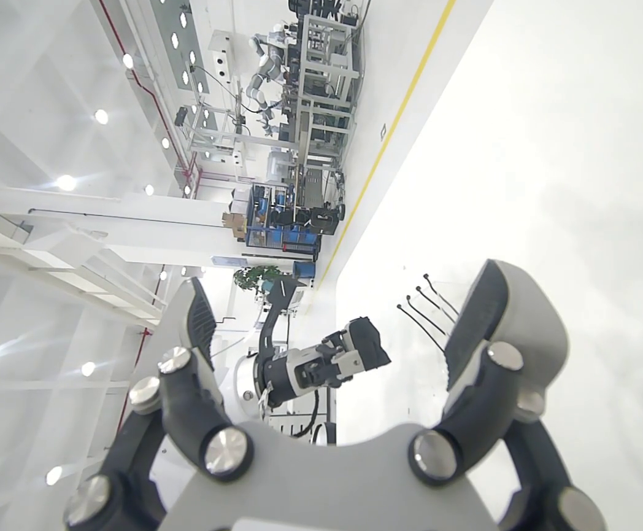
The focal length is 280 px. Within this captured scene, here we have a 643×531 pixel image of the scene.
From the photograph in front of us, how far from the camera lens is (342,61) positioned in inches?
141.49

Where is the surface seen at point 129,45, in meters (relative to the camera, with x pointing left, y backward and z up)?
(3.444, -4.990, 3.987)

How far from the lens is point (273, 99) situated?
4047 millimetres

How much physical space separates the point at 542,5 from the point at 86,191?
6.215 metres

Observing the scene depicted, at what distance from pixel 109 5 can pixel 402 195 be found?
6.888 m

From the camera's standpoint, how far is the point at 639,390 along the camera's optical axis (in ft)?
0.449

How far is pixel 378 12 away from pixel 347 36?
0.804m

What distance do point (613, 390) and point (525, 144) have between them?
0.188 meters

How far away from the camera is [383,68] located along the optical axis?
269.9cm

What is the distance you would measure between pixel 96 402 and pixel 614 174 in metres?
7.438

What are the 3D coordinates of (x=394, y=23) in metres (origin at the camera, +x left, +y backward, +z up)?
(-0.682, -2.437, 2.243)

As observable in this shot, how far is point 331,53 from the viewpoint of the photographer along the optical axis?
3.684m

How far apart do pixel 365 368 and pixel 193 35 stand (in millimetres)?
7013

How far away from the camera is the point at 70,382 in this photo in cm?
498.7

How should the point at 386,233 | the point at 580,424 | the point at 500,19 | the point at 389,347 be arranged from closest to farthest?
the point at 580,424 < the point at 500,19 < the point at 389,347 < the point at 386,233

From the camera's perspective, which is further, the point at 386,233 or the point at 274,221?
the point at 274,221

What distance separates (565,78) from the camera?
0.624 ft

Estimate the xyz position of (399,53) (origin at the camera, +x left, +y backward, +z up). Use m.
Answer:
(-0.679, -2.294, 1.843)

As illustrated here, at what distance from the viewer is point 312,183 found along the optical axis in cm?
462.5

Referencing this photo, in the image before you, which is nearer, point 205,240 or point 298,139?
point 298,139

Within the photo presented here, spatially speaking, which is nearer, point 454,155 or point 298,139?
point 454,155

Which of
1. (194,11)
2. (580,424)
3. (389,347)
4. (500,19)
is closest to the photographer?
(580,424)

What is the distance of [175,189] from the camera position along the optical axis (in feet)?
21.059
